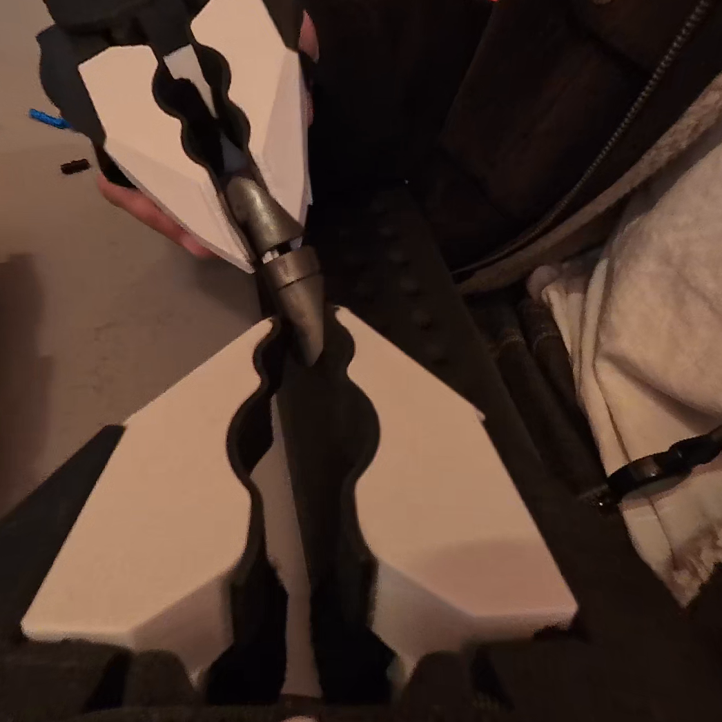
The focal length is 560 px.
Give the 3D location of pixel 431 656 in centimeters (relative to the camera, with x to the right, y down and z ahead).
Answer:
(0.7, 3.2, 6.0)

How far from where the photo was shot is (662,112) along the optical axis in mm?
259

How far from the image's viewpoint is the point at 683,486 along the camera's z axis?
0.855 feet

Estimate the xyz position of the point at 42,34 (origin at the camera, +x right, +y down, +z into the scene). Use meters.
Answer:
(-0.117, -0.118, 0.193)

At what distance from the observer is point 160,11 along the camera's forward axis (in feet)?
0.611

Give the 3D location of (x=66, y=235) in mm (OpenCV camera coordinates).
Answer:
(-158, -66, 283)

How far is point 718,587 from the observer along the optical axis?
218 mm

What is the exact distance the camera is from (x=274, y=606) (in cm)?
19.0

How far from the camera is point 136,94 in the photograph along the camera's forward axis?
168 mm

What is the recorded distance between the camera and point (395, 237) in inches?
11.98

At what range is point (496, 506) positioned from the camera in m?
0.081

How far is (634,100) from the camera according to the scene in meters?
0.270
